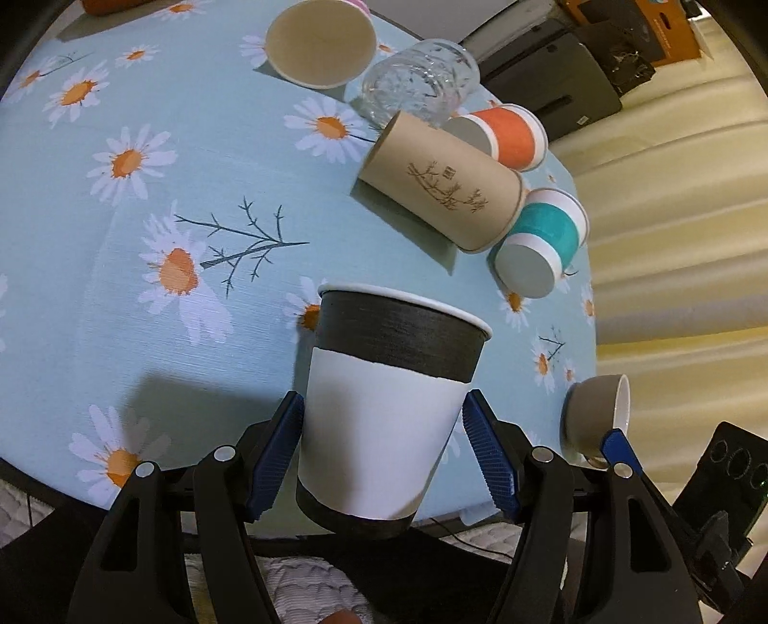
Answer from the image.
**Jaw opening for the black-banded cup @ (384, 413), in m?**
about 0.056m

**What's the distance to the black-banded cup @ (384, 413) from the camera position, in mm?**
about 91mm

